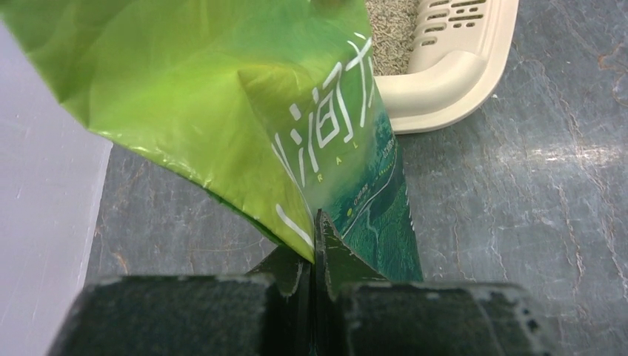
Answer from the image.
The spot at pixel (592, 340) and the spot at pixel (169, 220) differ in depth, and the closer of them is the spot at pixel (592, 340).
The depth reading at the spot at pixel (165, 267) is 443 millimeters.
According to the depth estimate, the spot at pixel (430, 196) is 322 millimeters from the camera.
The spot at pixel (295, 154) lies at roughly 118 millimeters from the camera.
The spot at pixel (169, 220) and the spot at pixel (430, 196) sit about 357 millimeters from each other.
